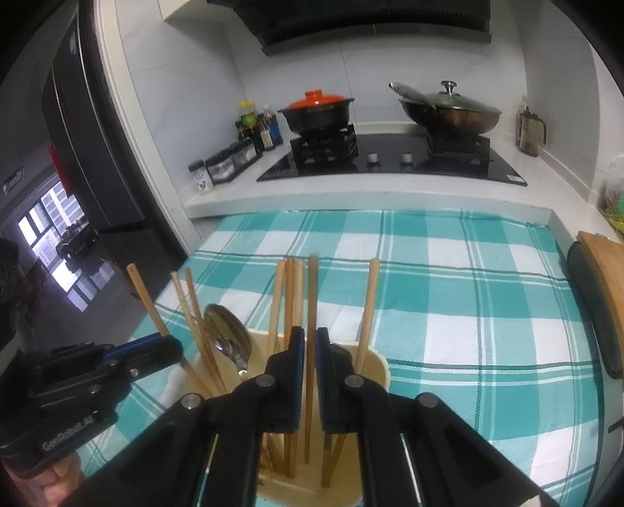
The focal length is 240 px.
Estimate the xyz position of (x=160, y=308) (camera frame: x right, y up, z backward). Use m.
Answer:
(-0.314, -0.083, -0.440)

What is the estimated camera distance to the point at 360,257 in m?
0.416

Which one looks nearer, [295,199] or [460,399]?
[460,399]

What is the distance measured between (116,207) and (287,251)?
86.1cm

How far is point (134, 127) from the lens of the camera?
17.89 inches

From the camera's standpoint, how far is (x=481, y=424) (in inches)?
6.84

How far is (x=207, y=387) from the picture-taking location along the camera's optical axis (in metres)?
0.185

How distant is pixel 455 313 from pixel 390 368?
4.95 inches

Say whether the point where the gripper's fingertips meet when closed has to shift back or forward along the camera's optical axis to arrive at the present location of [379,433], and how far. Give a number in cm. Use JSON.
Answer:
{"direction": "back", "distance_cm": 7.6}

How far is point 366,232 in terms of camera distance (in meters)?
0.460

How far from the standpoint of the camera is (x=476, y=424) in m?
0.176

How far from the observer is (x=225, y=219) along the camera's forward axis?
25.79 inches

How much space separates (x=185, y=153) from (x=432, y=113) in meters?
0.754

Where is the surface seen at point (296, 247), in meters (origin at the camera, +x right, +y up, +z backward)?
(-0.021, 0.044, -0.477)

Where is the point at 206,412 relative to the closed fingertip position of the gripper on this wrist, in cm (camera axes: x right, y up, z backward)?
(-3.4, -1.1, 6.6)

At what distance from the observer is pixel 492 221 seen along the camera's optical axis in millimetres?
390

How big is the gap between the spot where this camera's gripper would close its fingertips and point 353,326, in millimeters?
206

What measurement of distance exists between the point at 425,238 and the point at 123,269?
163.3cm

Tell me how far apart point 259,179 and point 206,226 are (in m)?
0.247

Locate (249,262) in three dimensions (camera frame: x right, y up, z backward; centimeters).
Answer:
(-11.9, 1.5, -48.0)

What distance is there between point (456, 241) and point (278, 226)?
1.266 feet

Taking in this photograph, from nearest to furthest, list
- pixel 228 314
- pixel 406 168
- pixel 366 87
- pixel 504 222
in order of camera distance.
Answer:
pixel 228 314
pixel 504 222
pixel 406 168
pixel 366 87

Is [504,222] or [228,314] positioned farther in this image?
[504,222]

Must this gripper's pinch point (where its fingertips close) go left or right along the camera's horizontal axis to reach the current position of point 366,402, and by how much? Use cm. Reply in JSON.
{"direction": "right", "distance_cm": 1.8}

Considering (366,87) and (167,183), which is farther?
(366,87)

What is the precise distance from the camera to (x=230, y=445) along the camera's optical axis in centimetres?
4.8

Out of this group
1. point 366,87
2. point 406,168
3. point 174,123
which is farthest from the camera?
point 366,87
